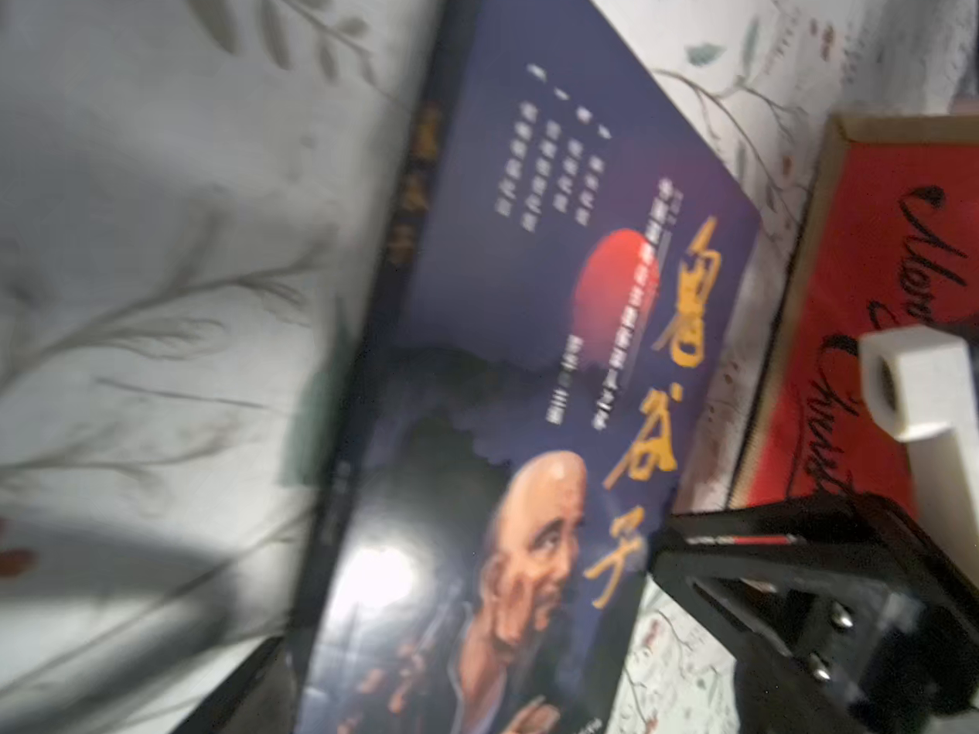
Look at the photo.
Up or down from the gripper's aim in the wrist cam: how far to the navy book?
Seen from the wrist camera, the navy book sits off the gripper axis vertically, at 0.060 m up.
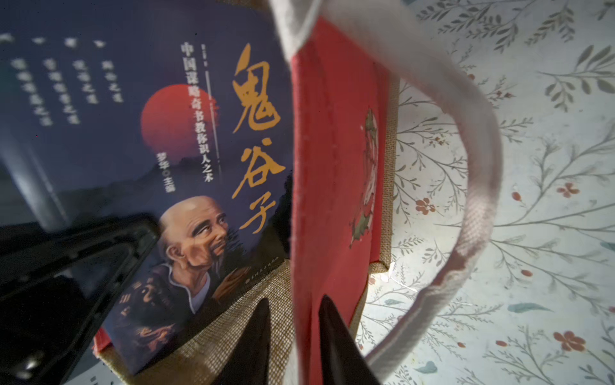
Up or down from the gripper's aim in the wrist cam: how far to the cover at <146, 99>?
Seen from the wrist camera, the cover at <146, 99> sits off the gripper axis vertically, at 0.079 m up.
